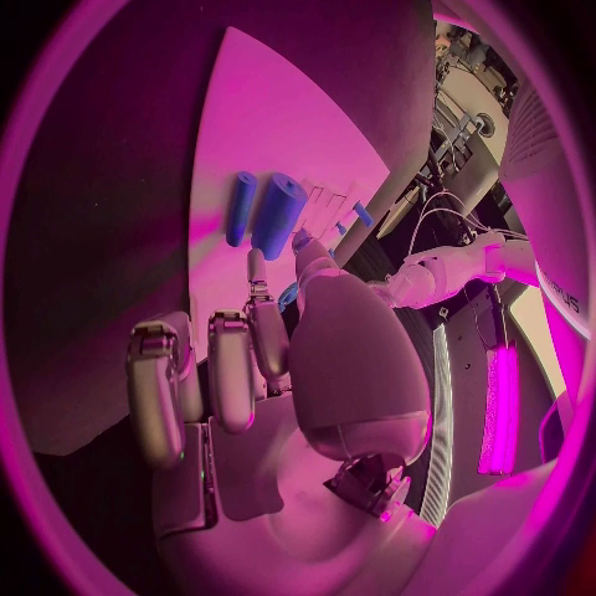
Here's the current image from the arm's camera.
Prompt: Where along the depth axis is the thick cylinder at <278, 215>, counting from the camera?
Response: 12.4 cm

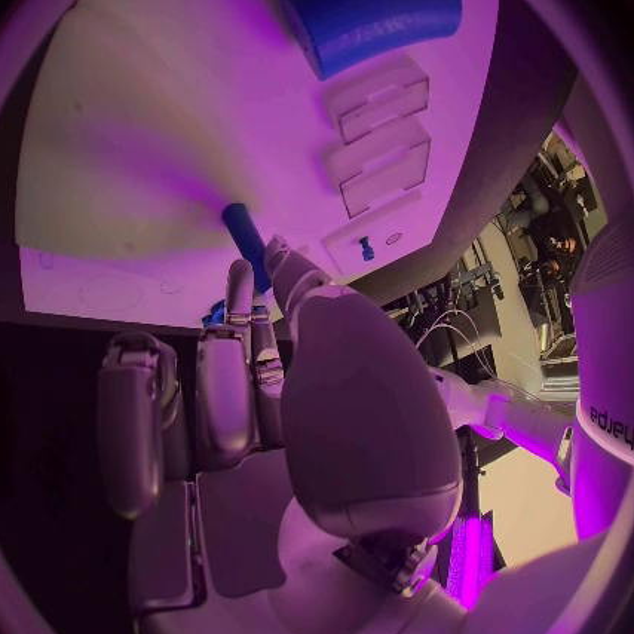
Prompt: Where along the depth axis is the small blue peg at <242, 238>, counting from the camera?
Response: 11.9 cm

